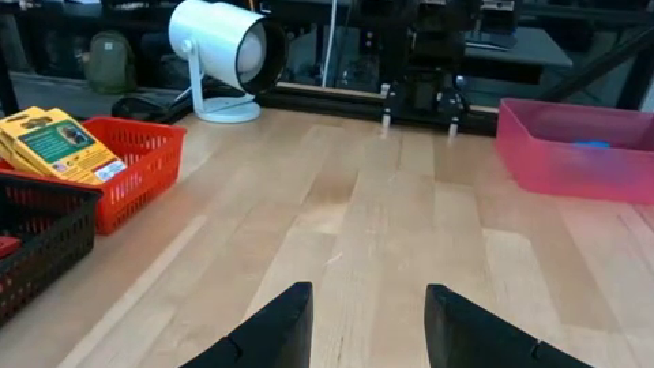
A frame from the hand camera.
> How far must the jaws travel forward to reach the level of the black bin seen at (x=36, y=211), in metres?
around 0.258 meters
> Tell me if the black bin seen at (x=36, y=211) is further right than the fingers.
nope
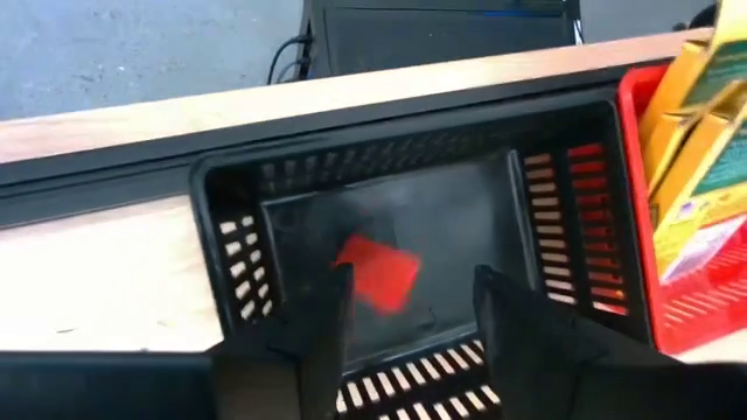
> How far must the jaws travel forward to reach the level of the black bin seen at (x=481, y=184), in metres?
around 0.084 meters
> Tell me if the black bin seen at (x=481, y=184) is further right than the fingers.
yep
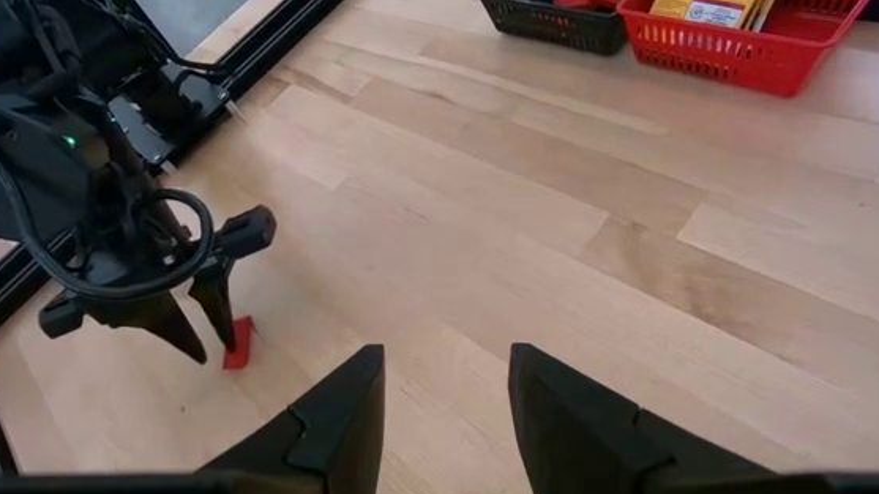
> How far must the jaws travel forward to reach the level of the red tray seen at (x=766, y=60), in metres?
around 0.305 meters
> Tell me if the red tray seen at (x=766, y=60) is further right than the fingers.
yep
